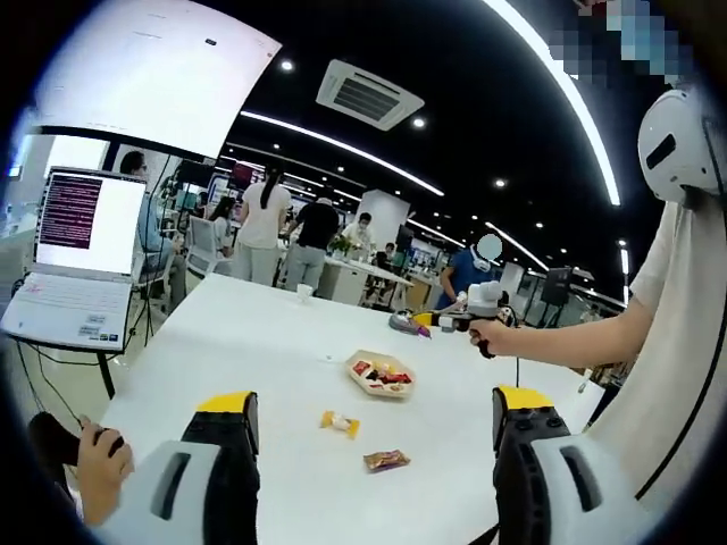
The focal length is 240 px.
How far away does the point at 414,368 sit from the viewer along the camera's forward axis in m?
0.778

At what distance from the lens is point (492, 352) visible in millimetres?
437

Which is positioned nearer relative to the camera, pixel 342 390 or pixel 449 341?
pixel 342 390

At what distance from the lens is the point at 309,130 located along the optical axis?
3.240 meters

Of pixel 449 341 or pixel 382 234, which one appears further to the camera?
pixel 382 234

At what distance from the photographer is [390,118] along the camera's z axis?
86.04 inches

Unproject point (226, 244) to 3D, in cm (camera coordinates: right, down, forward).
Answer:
(-140.0, -34.1, 201.5)

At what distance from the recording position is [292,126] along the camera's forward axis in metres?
3.152

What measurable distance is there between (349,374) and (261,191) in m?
1.694

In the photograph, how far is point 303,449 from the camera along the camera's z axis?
31.7cm

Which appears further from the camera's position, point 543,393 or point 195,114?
point 543,393

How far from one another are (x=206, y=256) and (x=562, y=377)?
297.6cm

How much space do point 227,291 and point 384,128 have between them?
2.568 m

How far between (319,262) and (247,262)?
87.5cm

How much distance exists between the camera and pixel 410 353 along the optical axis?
2.944 ft

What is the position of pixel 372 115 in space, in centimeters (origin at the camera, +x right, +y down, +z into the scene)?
(1.2, -181.5, 220.3)

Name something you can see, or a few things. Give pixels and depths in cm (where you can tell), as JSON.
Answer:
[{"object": "mouse", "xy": [57, 439]}, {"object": "shallow tray", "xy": [381, 372], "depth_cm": 64.2}, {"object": "yellow-wrapped snack", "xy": [339, 424], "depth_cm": 39.5}, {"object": "laptop", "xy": [66, 267]}, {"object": "brown-wrapped snack", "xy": [387, 460], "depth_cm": 32.6}]

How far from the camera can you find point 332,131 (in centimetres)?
343.0
